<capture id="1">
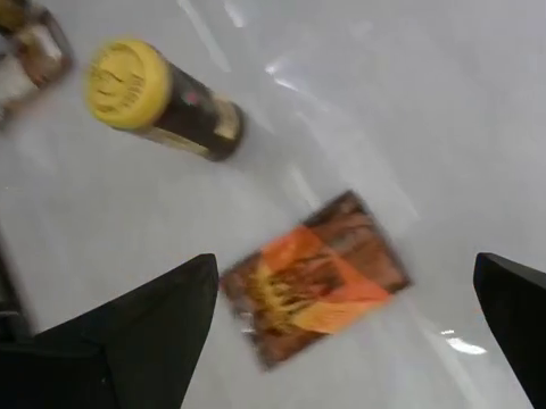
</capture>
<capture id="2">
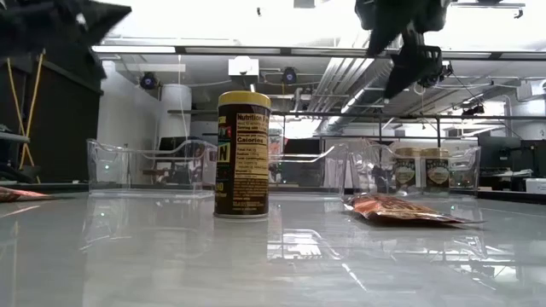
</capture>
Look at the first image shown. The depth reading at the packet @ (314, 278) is 25.5 cm.
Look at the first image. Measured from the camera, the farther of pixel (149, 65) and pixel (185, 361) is pixel (149, 65).
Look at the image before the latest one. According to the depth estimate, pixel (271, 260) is 27.3 cm from the camera.
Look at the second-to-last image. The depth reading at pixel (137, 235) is 33.1 cm.
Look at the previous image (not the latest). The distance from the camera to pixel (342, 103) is 27.0 cm.
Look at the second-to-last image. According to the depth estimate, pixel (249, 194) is 29.3 cm from the camera.
